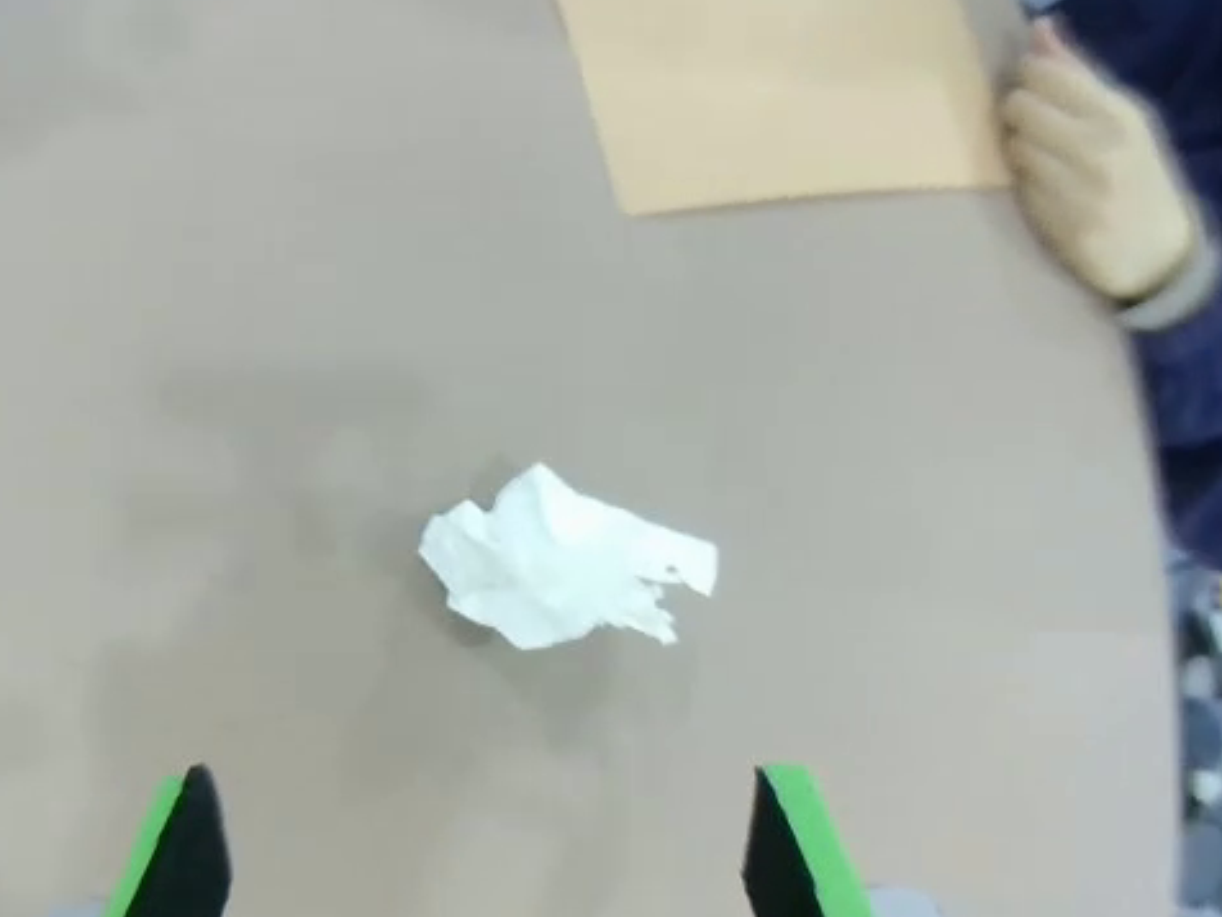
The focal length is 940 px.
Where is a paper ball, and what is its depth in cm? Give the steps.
Pixel: (566, 566)
Edge pixels: (441, 513), (671, 623)
Apparent size = sqrt((671 - 441)**2 + (623 - 513)**2) = 255 px
Actual size ~ 7.6 cm
Depth = focal length * actual size / apparent size = 940 * 7.6 / 255 = 28.0 cm
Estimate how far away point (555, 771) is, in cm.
30.0
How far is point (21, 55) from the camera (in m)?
0.26
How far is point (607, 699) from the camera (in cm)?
30.5
